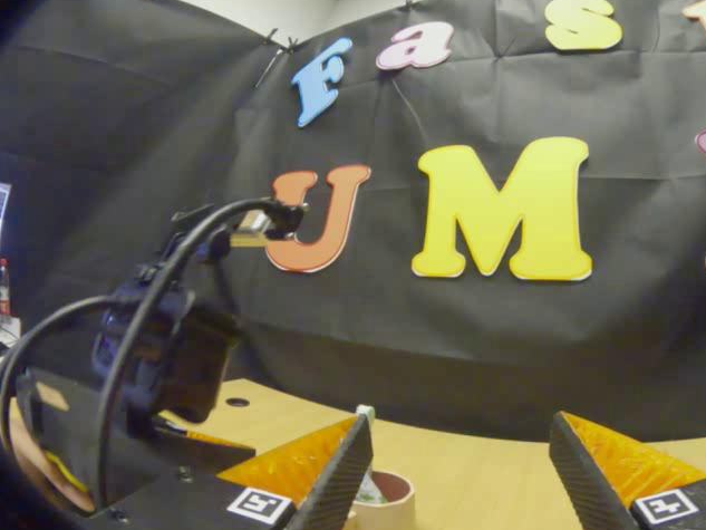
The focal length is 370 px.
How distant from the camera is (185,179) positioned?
1208 mm

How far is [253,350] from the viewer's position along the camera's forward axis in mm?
947

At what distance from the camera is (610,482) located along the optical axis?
0.066m

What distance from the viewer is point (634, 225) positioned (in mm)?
455

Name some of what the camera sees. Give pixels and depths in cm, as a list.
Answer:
- cup (388,517): 25.7 cm

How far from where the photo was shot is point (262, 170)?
1152mm

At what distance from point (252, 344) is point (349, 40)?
3.971 feet

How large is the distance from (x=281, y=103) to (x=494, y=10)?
0.833m

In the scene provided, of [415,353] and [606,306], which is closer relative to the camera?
[606,306]

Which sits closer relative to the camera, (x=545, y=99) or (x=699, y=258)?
(x=699, y=258)

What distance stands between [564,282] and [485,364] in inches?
8.65

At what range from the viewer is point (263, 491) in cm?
8.5

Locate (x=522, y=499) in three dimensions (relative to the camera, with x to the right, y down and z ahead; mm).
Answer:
(196, 372, 348)

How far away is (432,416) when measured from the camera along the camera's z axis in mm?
638

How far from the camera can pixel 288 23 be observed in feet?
4.689

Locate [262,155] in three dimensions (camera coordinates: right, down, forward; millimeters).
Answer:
(-341, -421, 1181)

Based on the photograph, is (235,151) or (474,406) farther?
(235,151)

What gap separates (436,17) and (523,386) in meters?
1.225
